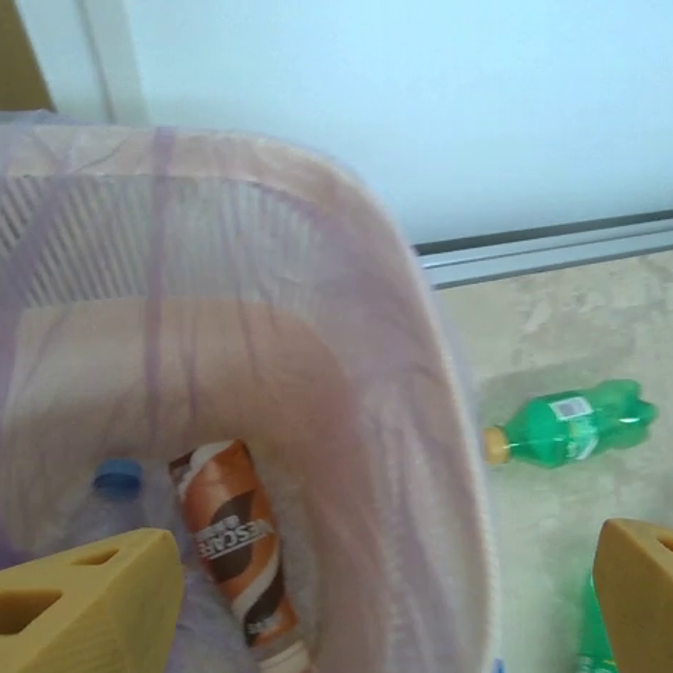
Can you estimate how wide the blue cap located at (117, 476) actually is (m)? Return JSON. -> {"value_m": 0.033}
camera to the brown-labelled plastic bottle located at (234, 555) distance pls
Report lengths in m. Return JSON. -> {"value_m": 0.369}
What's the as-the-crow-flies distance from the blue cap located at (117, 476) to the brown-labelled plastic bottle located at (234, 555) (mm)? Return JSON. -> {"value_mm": 115}
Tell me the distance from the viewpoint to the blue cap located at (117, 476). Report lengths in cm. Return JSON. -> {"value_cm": 41.3}
